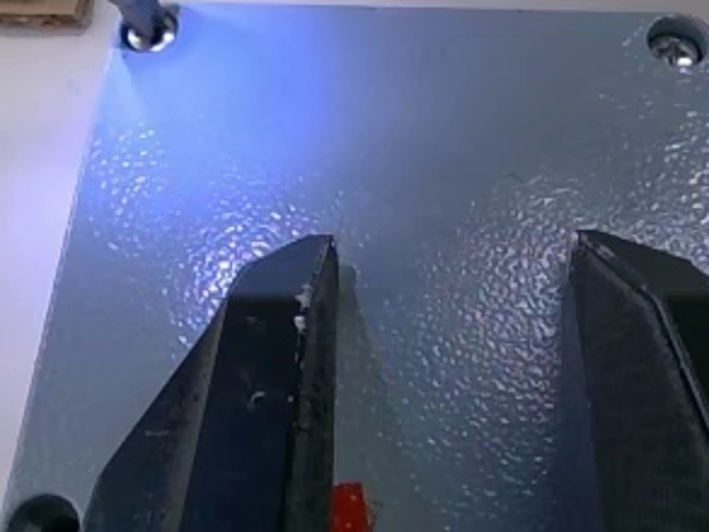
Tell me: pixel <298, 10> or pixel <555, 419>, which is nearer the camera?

pixel <555, 419>

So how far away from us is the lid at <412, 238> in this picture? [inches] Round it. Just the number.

4

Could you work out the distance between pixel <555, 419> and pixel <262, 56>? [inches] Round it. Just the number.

2

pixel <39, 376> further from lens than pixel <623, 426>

yep

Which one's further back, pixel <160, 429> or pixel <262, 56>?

pixel <262, 56>

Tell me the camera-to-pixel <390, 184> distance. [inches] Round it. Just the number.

4

